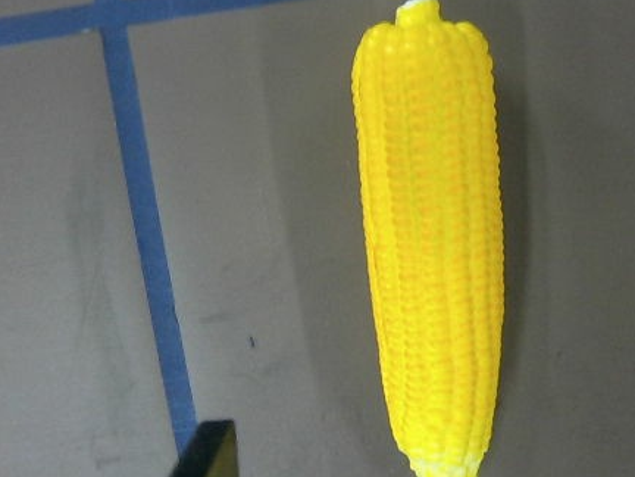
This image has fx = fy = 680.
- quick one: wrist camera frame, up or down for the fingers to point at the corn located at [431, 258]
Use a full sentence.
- In my own camera frame, to point at the corn located at [431, 258] I have to go up.
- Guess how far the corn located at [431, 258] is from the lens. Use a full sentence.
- The photo places the corn located at [431, 258] at a depth of 8.8 in.
